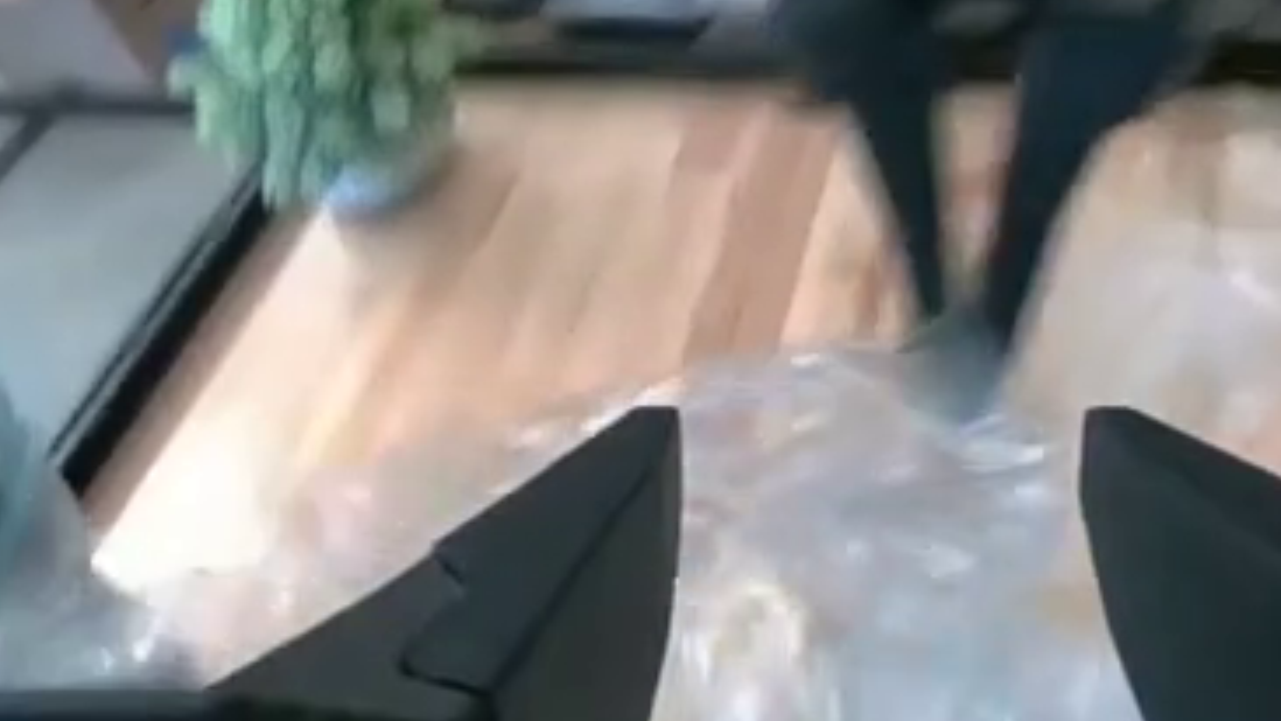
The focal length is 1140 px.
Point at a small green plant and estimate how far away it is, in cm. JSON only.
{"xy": [316, 78], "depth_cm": 54.2}
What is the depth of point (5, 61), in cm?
215.1
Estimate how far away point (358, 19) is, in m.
0.55
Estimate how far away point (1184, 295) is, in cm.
49.7
